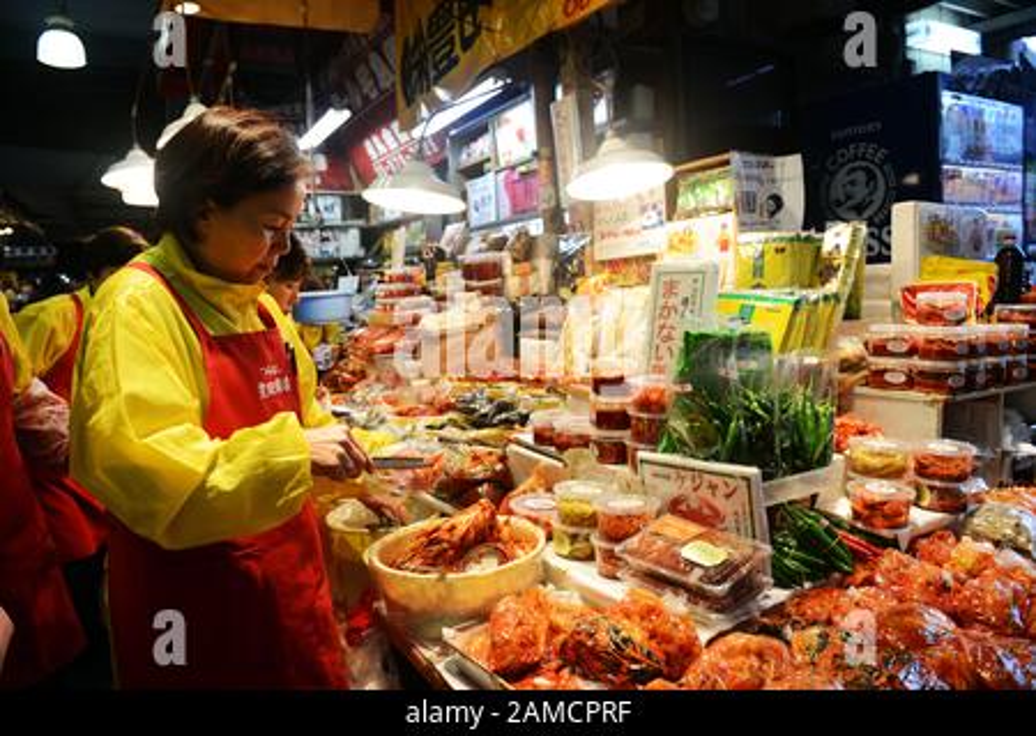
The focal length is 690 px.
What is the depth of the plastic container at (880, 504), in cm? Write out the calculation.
Edge pixels: (847, 496), (914, 496)
Real span: about 20.4 cm
Apparent span = 914 - 847 = 67 px
Depth = focal length * real span / apparent span = 690 * 20.4 / 67 = 210.1 cm
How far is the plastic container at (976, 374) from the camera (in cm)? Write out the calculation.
Edge pixels: (977, 358), (977, 390)
Real span: about 11.9 cm
Apparent span = 390 - 358 = 32 px
Depth = focal length * real span / apparent span = 690 * 11.9 / 32 = 256.6 cm
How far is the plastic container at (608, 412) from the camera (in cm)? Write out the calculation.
Edge pixels: (591, 414), (629, 414)
Real span: about 13.4 cm
Apparent span = 629 - 591 = 38 px
Depth = focal length * real span / apparent span = 690 * 13.4 / 38 = 243.3 cm
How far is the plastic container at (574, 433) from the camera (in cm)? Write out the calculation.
Edge pixels: (553, 433), (591, 433)
Real span: about 14.7 cm
Apparent span = 591 - 553 = 38 px
Depth = focal length * real span / apparent span = 690 * 14.7 / 38 = 266.9 cm
